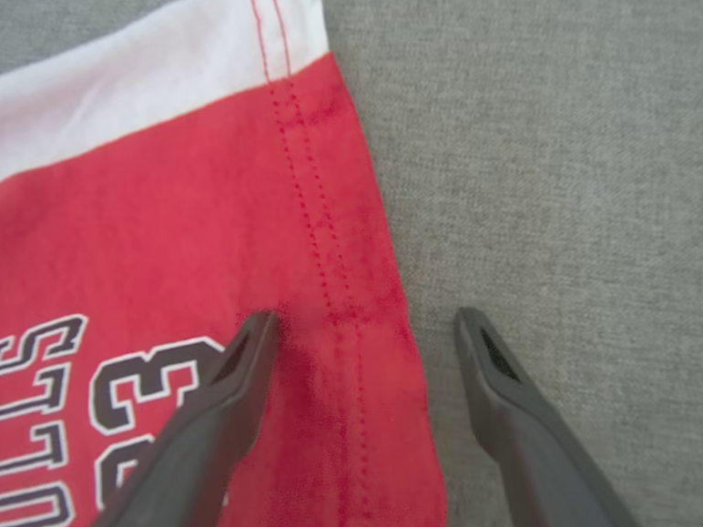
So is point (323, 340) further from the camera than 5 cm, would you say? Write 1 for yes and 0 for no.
1
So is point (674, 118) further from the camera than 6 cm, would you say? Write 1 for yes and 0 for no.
1
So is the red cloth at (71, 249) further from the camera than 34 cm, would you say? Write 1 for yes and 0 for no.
0
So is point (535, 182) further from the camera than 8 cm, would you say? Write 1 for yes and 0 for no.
1
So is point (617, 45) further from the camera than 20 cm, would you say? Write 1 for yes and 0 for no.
0
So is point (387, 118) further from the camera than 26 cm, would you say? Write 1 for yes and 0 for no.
0
